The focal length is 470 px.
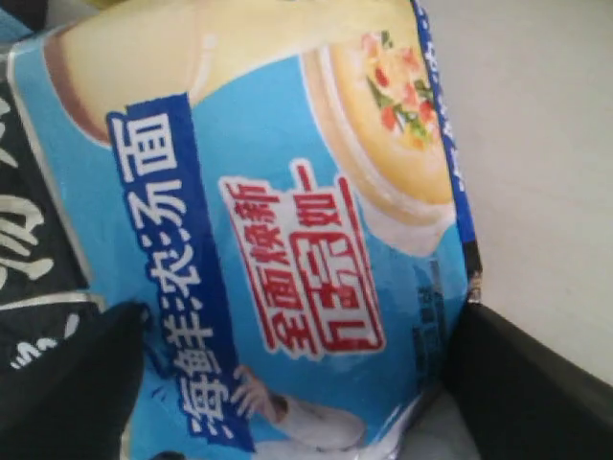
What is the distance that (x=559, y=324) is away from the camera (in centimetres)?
11.9

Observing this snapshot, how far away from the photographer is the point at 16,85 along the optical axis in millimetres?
123

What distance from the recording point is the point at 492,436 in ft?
0.324

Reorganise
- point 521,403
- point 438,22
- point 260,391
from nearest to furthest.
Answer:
point 521,403 < point 260,391 < point 438,22

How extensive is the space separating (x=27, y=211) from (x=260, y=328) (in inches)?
2.80

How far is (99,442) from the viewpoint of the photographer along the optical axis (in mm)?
97

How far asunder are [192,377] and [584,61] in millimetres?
121

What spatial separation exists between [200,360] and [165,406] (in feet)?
0.056

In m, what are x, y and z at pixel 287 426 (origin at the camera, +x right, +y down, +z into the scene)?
(-0.004, 0.049, 0.109)

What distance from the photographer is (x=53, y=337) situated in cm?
12.6

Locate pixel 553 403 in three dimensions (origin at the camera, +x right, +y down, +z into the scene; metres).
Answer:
(0.041, 0.032, 0.078)

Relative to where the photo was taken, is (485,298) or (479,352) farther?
(485,298)

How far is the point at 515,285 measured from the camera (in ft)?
0.405

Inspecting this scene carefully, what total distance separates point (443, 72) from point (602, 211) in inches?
2.08

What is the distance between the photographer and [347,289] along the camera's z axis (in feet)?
0.329

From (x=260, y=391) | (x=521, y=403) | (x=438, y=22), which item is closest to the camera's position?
(x=521, y=403)

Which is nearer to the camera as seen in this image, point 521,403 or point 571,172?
point 521,403

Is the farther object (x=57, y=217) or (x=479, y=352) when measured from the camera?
(x=57, y=217)

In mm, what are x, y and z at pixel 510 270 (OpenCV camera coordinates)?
(53, 16, 124)

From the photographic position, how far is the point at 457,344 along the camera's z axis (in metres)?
0.115

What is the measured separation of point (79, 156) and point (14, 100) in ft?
0.080

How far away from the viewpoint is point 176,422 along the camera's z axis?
4.63 inches

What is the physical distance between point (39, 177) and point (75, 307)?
0.115 feet
